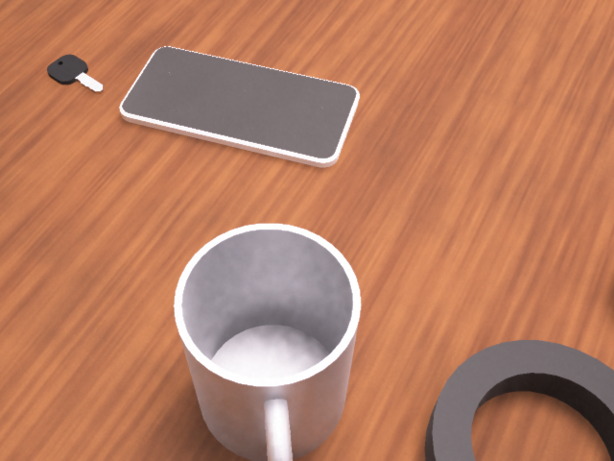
Input: Does the key at <73, 73> fall at a range of less than 760 millimetres from the camera?
Output: yes
Input: Give me the depth of the surface at <189, 348>.
Output: Approximately 286 millimetres.
Input: What's the spatial distance between the surface at <37, 211> and the surface at <18, 153>?
Output: approx 56 millimetres
Input: Find the depth of the phone at <243, 106>.
Output: About 493 millimetres.
